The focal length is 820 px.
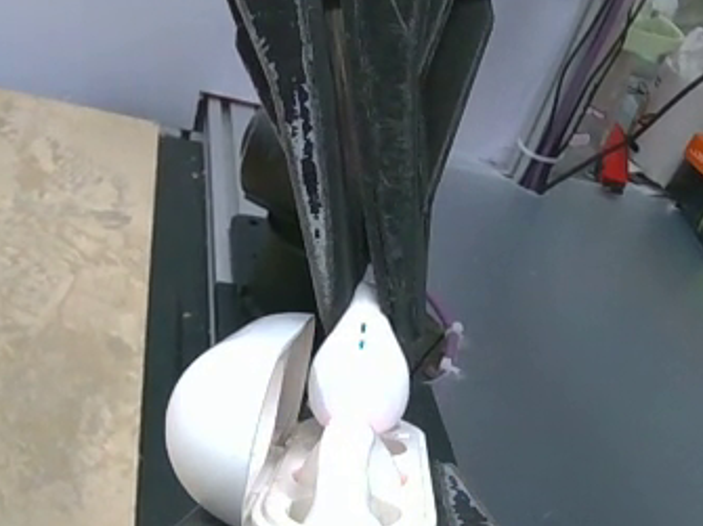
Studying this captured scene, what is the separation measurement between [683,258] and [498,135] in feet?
0.67

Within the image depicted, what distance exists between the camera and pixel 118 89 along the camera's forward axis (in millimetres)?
697

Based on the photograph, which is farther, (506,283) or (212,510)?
(506,283)

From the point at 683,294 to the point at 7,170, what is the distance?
1.728 ft

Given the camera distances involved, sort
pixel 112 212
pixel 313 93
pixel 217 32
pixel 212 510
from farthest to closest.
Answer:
pixel 217 32 > pixel 112 212 > pixel 313 93 > pixel 212 510

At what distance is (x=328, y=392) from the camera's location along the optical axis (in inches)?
4.93

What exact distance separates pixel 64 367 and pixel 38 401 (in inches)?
1.07

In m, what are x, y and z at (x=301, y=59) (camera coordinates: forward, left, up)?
(0.123, 0.007, 0.029)

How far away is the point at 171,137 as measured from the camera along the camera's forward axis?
662 mm

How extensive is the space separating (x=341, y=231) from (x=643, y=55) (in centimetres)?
71.6

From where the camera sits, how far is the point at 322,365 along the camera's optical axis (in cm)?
12.7

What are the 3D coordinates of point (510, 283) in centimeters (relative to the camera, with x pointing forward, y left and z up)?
(60.3, -11.8, -1.6)

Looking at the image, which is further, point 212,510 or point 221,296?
point 221,296

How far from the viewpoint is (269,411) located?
4.41 inches

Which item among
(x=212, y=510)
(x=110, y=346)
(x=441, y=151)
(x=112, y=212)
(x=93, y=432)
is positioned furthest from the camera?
(x=112, y=212)

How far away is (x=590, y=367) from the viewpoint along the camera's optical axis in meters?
0.55

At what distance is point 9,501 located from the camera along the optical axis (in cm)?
34.1

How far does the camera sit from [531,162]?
758 mm

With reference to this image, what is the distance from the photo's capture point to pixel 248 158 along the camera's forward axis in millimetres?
408

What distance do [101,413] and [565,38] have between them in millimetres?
518

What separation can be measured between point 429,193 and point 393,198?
0.02 meters

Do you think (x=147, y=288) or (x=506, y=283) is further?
(x=506, y=283)

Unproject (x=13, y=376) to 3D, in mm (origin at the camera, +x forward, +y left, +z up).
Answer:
(400, 163, -55)
